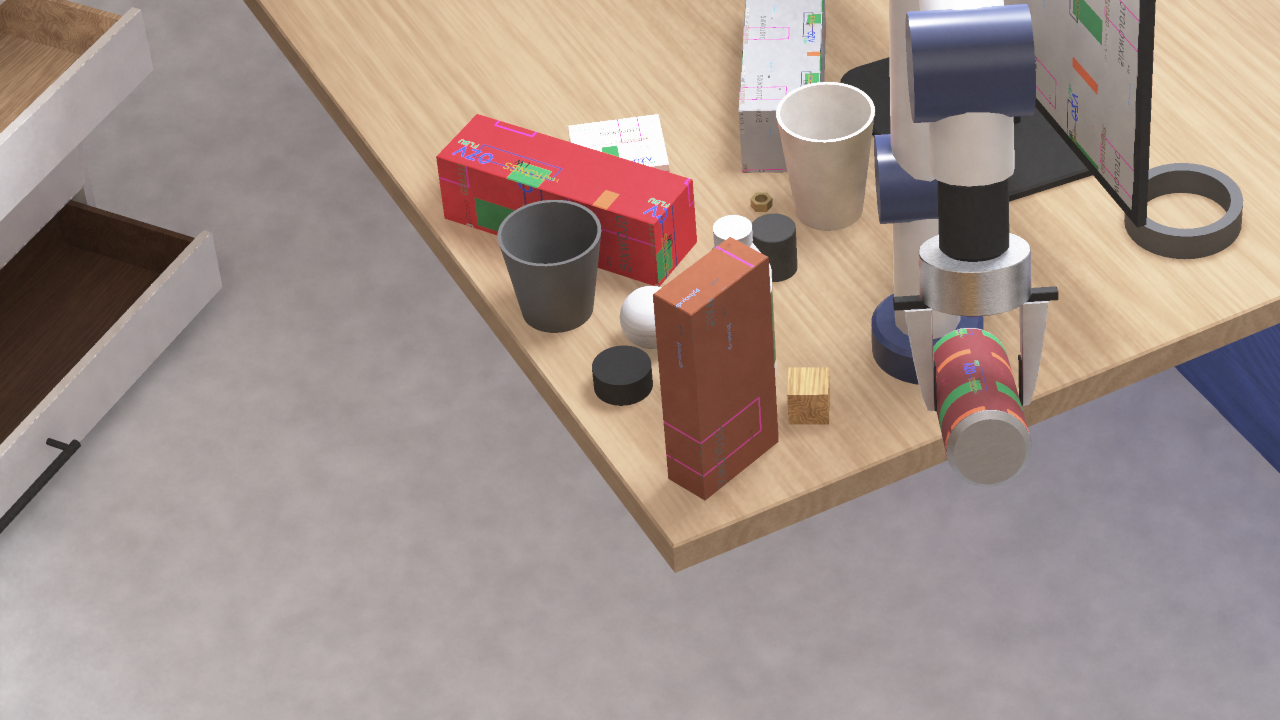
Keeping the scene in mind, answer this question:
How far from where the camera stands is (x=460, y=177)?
9.201 ft

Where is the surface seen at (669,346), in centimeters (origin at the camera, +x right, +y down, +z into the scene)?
(2.2, -1.0, 249.0)

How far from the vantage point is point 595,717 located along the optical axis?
3.324 m

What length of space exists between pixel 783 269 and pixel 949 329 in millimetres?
173

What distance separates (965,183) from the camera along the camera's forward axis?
6.756 ft

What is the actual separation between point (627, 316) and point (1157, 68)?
0.571 m

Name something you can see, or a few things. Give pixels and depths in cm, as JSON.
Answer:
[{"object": "box", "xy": [776, 72], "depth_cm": 285.9}, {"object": "cup", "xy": [552, 262], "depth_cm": 275.7}]

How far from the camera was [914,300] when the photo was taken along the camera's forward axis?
2.114m

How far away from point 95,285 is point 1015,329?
147.9cm

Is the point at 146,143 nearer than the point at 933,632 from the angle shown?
No

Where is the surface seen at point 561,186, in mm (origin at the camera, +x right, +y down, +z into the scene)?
(-64, -142, 2762)

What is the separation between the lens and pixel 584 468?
3592mm

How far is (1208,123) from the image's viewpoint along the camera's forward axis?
2.876 meters

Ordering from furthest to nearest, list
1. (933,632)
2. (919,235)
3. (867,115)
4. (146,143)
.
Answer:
(146,143), (933,632), (867,115), (919,235)

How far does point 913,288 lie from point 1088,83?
0.211 m

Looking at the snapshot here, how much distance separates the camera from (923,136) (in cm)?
249.8

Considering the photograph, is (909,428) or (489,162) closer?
(909,428)

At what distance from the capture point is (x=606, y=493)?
3.561 metres
